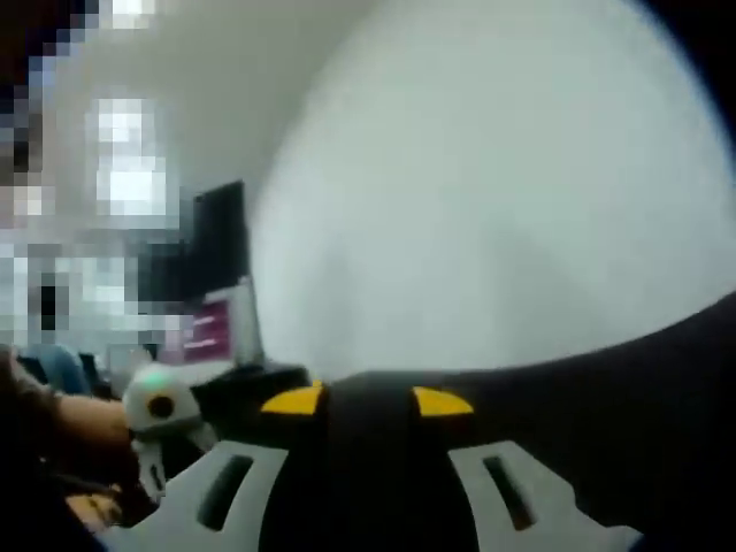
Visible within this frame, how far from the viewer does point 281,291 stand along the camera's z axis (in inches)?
62.32

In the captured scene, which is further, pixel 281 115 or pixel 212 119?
pixel 281 115

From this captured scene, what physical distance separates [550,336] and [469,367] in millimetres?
231

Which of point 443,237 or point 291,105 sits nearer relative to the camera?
point 443,237

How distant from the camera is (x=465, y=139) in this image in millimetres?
489

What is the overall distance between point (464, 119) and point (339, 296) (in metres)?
0.80

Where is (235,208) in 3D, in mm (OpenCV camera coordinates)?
(-443, -227, 691)

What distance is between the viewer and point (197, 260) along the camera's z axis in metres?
0.68

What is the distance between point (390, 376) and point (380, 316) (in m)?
0.21

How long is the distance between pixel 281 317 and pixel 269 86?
1576 millimetres

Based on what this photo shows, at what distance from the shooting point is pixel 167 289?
66.5 centimetres

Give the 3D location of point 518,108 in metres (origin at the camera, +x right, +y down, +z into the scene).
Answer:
(0.321, -0.366, 0.355)

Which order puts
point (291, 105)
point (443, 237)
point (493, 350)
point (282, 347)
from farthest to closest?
point (282, 347)
point (291, 105)
point (443, 237)
point (493, 350)

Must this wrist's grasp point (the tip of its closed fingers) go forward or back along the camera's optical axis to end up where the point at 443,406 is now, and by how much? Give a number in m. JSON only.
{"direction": "back", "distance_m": 0.048}

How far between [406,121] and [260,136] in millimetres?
1360

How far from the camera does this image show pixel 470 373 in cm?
51.1

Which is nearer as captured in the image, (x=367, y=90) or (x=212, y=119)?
(x=367, y=90)

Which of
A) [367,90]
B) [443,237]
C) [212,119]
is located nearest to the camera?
[443,237]

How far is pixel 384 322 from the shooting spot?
79.8cm

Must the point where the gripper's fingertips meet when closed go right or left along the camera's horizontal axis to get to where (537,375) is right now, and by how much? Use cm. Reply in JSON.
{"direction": "right", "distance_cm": 29.1}

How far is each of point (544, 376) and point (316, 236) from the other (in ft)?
3.47

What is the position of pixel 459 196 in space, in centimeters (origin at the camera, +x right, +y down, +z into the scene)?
(21.6, -19.6, 53.3)

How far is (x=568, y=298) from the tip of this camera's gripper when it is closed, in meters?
0.43

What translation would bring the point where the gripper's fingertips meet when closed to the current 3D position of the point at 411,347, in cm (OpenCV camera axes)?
(11.5, 15.9, 58.5)

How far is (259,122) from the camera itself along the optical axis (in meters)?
1.32

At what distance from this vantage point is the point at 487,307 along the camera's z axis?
0.51m

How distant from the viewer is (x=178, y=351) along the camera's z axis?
65.9 cm
